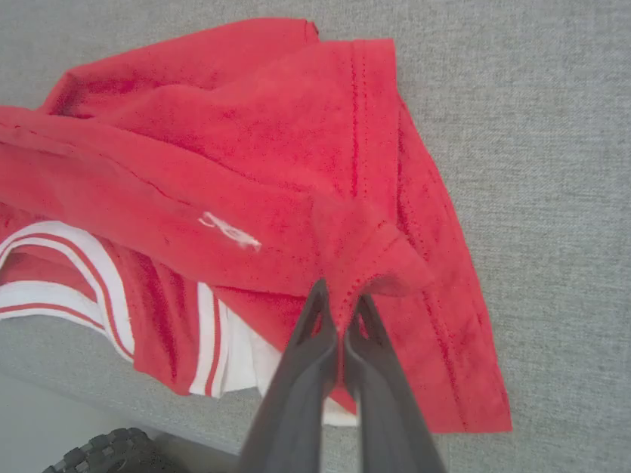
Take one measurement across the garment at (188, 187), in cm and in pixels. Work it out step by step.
Physical size ≈ 16.5 cm
Edge pixels: (160, 380), (212, 29)
Apparent size = √((212 − 160)² + (380 − 29)²) = 355 px
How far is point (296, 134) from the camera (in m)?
0.14
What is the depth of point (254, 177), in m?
0.15
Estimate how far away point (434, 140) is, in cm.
14.5
